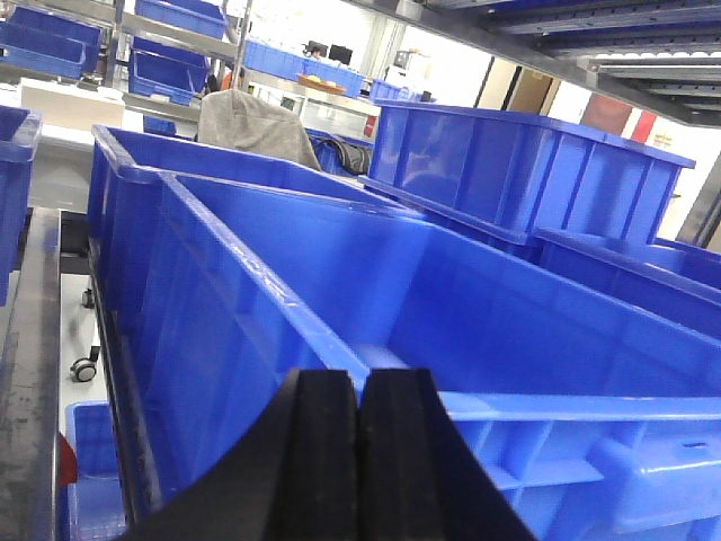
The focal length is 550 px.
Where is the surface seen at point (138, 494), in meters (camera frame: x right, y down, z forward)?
(-0.134, 0.158, 0.356)

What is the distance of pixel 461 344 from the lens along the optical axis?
58.5 centimetres

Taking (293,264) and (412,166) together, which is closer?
(293,264)

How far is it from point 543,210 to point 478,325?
0.286 meters

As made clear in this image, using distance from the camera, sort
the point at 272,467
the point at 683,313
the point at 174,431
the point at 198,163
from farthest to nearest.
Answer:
the point at 198,163
the point at 683,313
the point at 174,431
the point at 272,467

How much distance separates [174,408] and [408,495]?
343 mm

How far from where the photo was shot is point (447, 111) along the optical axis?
914 millimetres

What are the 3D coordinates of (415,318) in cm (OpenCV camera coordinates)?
(8.0, 8.7, 66.4)

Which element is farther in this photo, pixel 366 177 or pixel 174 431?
pixel 366 177

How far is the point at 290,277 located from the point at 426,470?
1.805ft

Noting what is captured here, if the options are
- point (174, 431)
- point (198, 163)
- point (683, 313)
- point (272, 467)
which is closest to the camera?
point (272, 467)

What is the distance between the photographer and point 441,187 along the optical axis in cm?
91.2

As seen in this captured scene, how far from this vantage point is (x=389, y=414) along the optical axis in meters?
0.095

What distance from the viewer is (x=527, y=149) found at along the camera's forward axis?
2.504 ft

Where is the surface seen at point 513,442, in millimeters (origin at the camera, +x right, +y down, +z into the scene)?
(62, 74, 210)

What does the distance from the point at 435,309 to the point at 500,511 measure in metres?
0.567

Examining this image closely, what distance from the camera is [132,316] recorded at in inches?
20.86

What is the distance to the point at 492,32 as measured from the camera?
1.126 meters

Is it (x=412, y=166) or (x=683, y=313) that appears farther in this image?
(x=412, y=166)

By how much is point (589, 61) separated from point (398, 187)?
514mm

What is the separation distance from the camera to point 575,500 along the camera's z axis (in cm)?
22.9

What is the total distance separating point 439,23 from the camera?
1063 mm

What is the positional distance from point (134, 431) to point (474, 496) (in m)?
0.388
